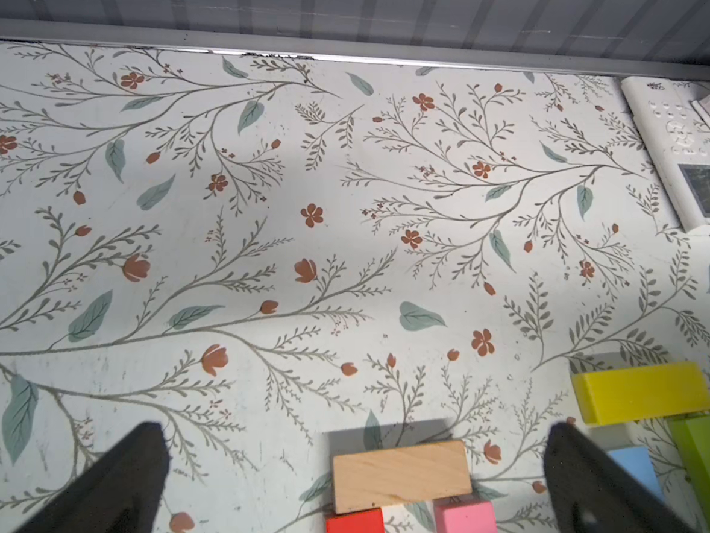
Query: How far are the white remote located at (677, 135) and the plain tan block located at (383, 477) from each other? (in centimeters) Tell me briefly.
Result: roughly 37.5 centimetres
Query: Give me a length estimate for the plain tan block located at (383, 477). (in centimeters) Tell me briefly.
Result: Probably 7.5 centimetres.
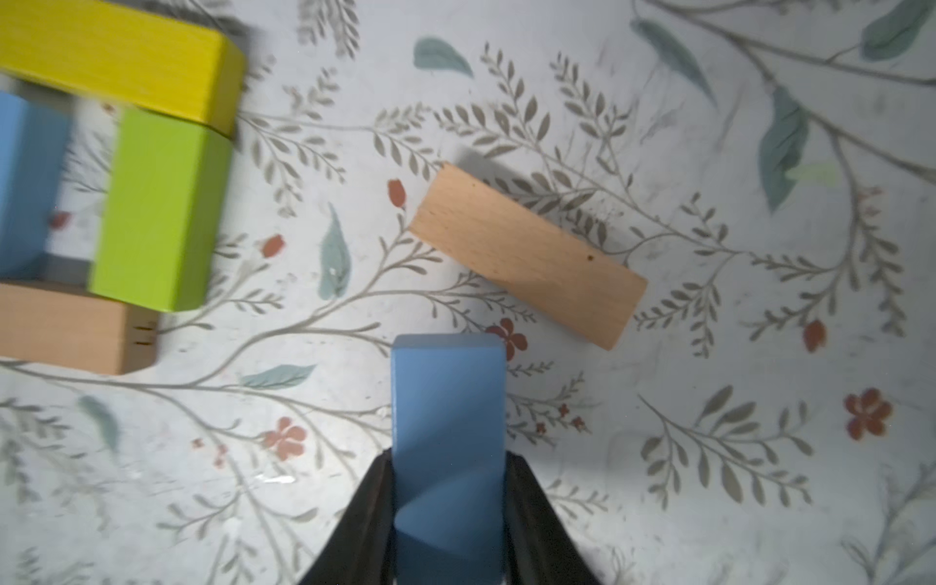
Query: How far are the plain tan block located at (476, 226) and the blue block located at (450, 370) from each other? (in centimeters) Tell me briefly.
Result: roughly 4.6 centimetres
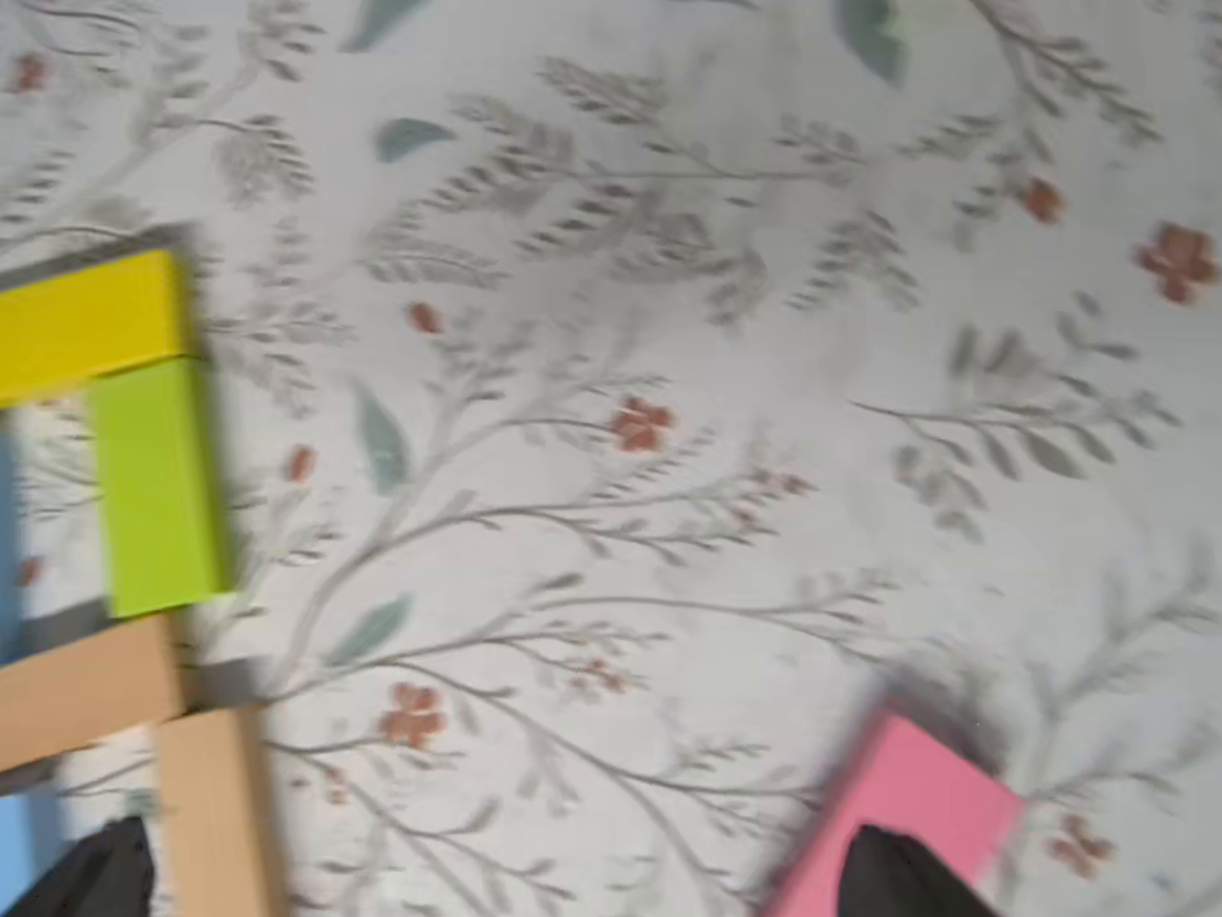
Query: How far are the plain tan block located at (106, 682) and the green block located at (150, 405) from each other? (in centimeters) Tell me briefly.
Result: roughly 6.8 centimetres
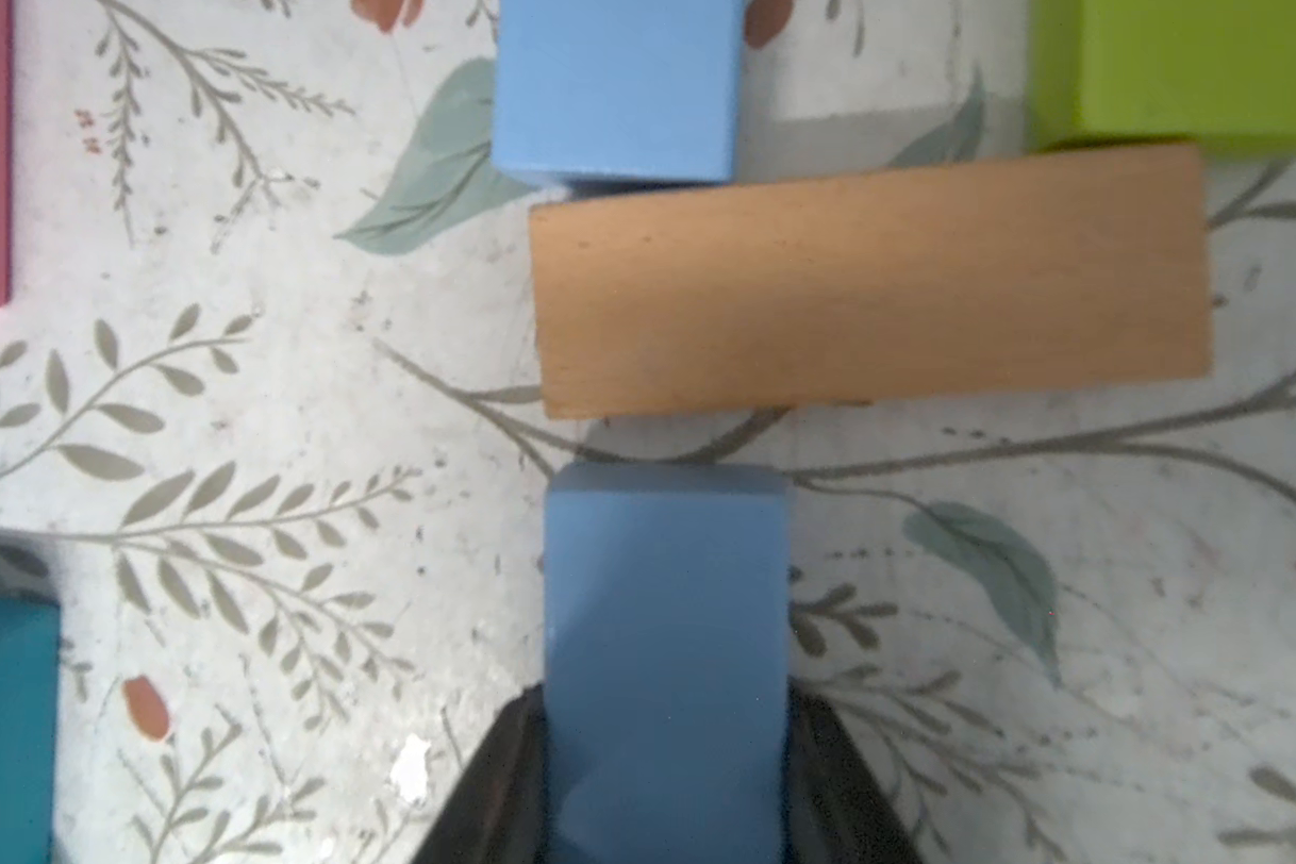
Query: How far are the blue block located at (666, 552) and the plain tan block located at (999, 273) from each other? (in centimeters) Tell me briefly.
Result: roughly 4.8 centimetres
